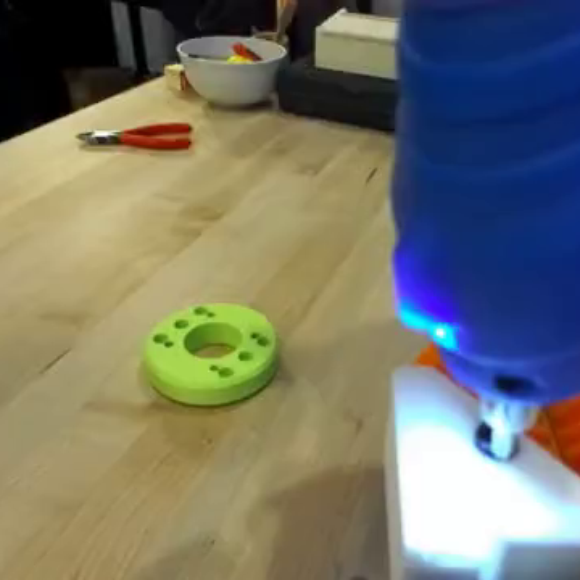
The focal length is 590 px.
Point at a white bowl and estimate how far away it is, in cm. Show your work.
Location: (231, 82)
Edges: (186, 70), (276, 70)
Span in pixels = 276 - 186 = 90 px
Real span ≈ 12.2 cm
Distance = focal length · real span / span in pixels = 590 · 12.2 / 90 = 80.0 cm
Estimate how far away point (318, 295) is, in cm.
48.4
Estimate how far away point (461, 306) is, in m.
0.102
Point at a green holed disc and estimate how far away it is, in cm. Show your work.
Location: (213, 345)
Edges: (144, 354), (276, 354)
Span in pixels = 276 - 144 = 132 px
Real span ≈ 8.5 cm
Distance = focal length · real span / span in pixels = 590 · 8.5 / 132 = 38.0 cm
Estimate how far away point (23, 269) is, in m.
0.485
